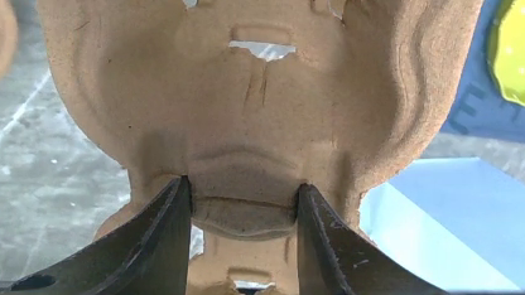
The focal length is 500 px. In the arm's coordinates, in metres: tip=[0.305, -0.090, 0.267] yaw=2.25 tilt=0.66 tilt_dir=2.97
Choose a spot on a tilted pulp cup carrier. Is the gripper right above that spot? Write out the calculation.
Tilted pulp cup carrier: at (256, 15)
Going straight down, the gripper lands at: (247, 190)
Error right in the image ≈ 0.017 m
Error up in the image ≈ 0.045 m
Image right, in the arm's axes = (cos(yaw), sin(yaw)) = (cos(2.25), sin(2.25)) = (-0.628, 0.778)
Image up, in the arm's axes = (-sin(yaw), cos(yaw)) = (-0.778, -0.628)
Move = error right × image right + error up × image up = 0.017 × (-0.628, 0.778) + 0.045 × (-0.778, -0.628) = (-0.046, -0.015) m
Goal = tip + move = (0.305, -0.090) + (-0.046, -0.015) = (0.259, -0.105) m
Length of the move = √((-0.046)² + (-0.015)²) = 0.048 m
Lined up (within 0.02 m)? 0.048 ≥ 0.02, so no
